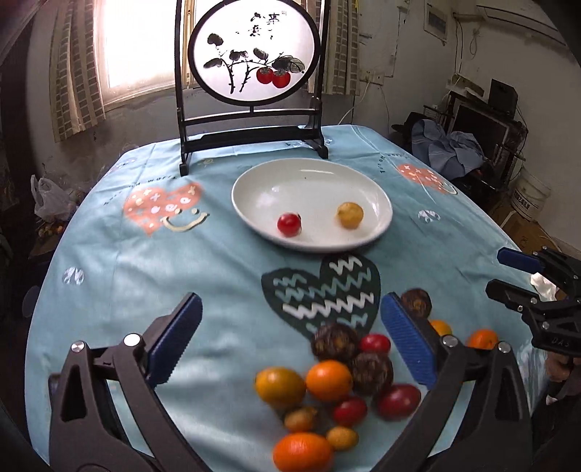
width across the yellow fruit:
1.5 inches
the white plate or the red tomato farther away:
the white plate
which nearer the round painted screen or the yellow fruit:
the yellow fruit
